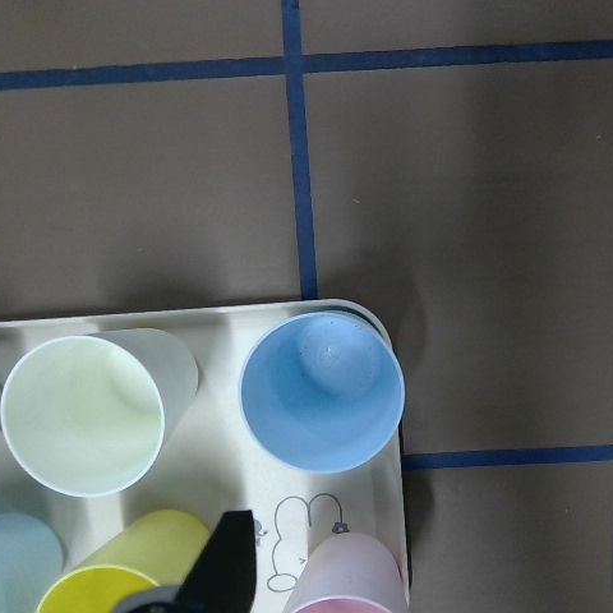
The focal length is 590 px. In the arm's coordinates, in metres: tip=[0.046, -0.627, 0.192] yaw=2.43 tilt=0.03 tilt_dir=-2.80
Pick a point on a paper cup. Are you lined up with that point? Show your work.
Paper cup: pixel (92, 402)
Spot straight below the gripper: (413, 376)
Gap right in the image ≈ -0.174 m
Gap up in the image ≈ -0.003 m
Image right, in the arm's axes = (cos(yaw), sin(yaw)) = (cos(2.43), sin(2.43)) = (-0.757, 0.653)
Image up, in the arm's axes = (-sin(yaw), cos(yaw)) = (-0.653, -0.757)
Move = gap right × image right + gap up × image up = -0.174 × (-0.757, 0.653) + (-0.003) × (-0.653, -0.757) = (0.134, -0.111) m
New position = tip + move = (0.046, -0.627) + (0.134, -0.111) = (0.180, -0.738) m
Length of the move = √(0.134² + (-0.111)²) = 0.174 m
Lined up (within 0.02 m)? 0.174 ≥ 0.02, so no
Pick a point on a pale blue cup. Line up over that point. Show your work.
Pale blue cup: pixel (22, 548)
Spot straight below the gripper: (413, 376)
Gap right in the image ≈ -0.219 m
Gap up in the image ≈ -0.084 m
Image right, in the arm's axes = (cos(yaw), sin(yaw)) = (cos(2.43), sin(2.43)) = (-0.757, 0.653)
Image up, in the arm's axes = (-sin(yaw), cos(yaw)) = (-0.653, -0.757)
Move = gap right × image right + gap up × image up = -0.219 × (-0.757, 0.653) + (-0.084) × (-0.653, -0.757) = (0.221, -0.079) m
New position = tip + move = (0.046, -0.627) + (0.221, -0.079) = (0.267, -0.706) m
Length of the move = √(0.221² + (-0.079)²) = 0.235 m
Lined up before the move (within 0.02 m)? 0.235 ≥ 0.02, so no
